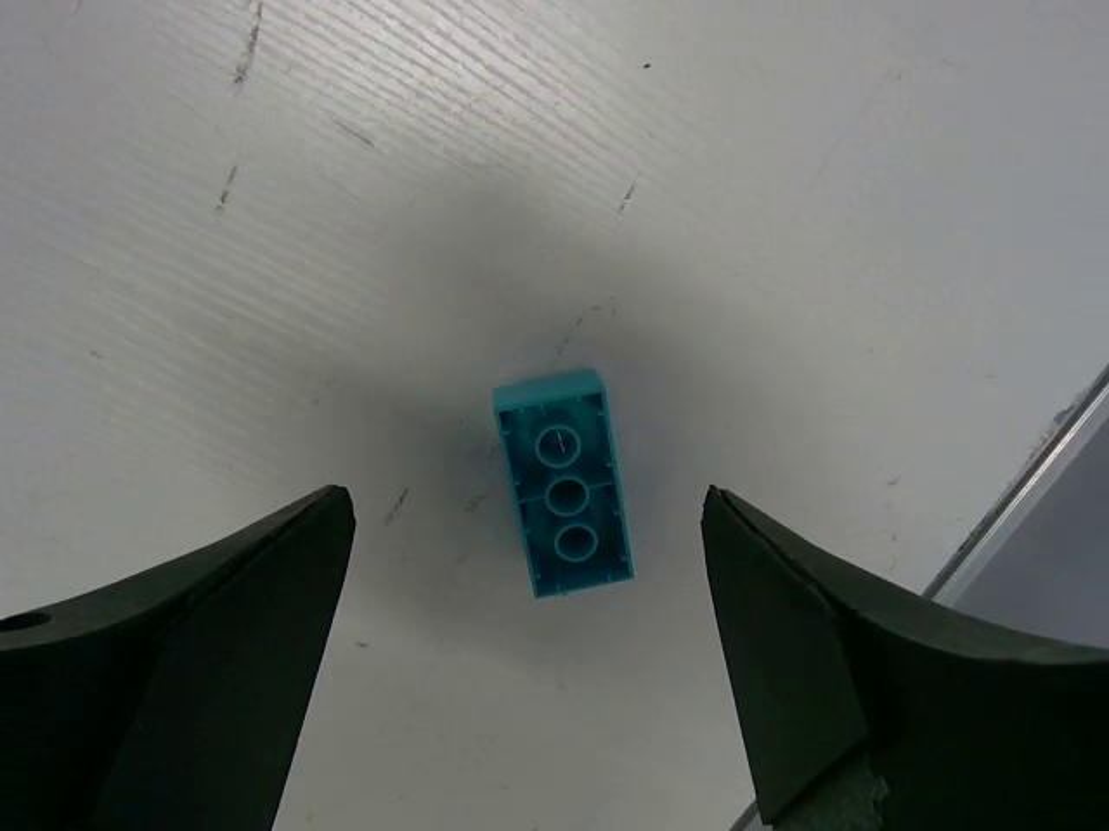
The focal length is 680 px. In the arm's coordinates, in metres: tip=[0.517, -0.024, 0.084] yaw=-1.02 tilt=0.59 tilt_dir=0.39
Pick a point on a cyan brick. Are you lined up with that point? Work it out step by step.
Cyan brick: at (564, 487)
Spot straight below the gripper: (514, 429)
Error right in the picture ≈ 0.015 m
Error up in the picture ≈ -0.020 m
Picture right, in the arm's axes = (cos(yaw), sin(yaw)) = (cos(-1.02), sin(-1.02)) = (0.523, -0.852)
Picture up, in the arm's axes = (-sin(yaw), cos(yaw)) = (0.852, 0.523)
Move = error right × picture right + error up × picture up = 0.015 × (0.523, -0.852) + (-0.020) × (0.852, 0.523) = (-0.009, -0.023) m
New position = tip + move = (0.517, -0.024) + (-0.009, -0.023) = (0.508, -0.047) m
Length of the move = √((-0.009)² + (-0.023)²) = 0.025 m
Lined up (within 0.02 m)? 0.025 ≥ 0.02, so no
